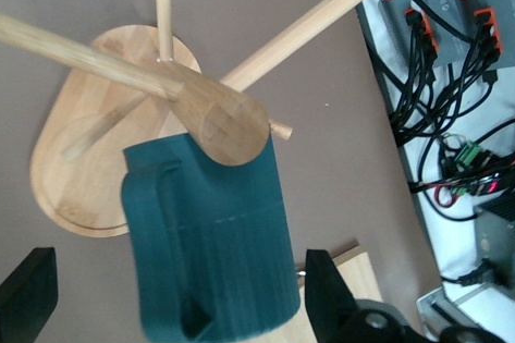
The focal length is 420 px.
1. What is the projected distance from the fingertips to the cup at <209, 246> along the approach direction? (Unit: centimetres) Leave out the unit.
2.1
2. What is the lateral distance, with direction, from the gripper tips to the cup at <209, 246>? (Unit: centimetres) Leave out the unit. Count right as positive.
1.1
